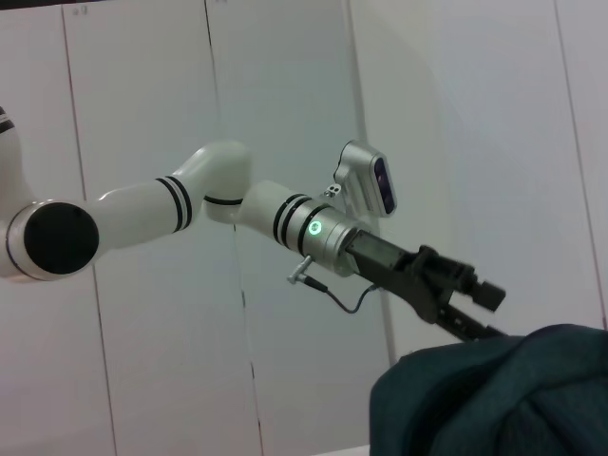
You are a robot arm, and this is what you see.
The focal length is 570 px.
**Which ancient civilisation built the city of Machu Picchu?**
The Inca civilisation

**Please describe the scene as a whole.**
A jointed robotic arm reaches in from the left, with a camera-like device and a dark gripper towards its end. Behind it stands a pale wall divided by thin vertical seams. A dark, folded, fabric-like object occupies the lower right corner.

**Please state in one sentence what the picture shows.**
The picture shows a robotic arm with a gripper and a mounted camera, extended in front of a panelled wall, with a dark fabric-like object in the foreground.

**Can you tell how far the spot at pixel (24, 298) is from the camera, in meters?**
1.46 metres

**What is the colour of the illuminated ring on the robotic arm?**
The illuminated ring is green.

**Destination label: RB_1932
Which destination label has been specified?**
The specified destination label is RB_1932.

